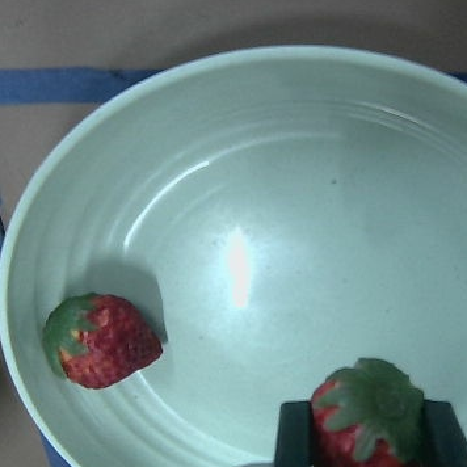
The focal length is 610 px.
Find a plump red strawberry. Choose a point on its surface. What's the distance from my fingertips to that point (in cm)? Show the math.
Where the fingertips would meet: at (368, 435), depth ≈ 15.9 cm
Plump red strawberry: at (99, 340), depth ≈ 19.3 cm
Forward = object depth − fingertip depth = 19.3 − 15.9 = 3.4 cm
Right of the fingertips ≈ -8.2 cm
Down from the fingertips ≈ -2.2 cm
Total distance = √(forward² + right² + down²) = √(3.4² + (-8.2)² + (-2.2)²) = 9.1 cm
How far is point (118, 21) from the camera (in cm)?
16.9
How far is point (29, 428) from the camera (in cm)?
25.2
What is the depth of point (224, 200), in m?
0.19
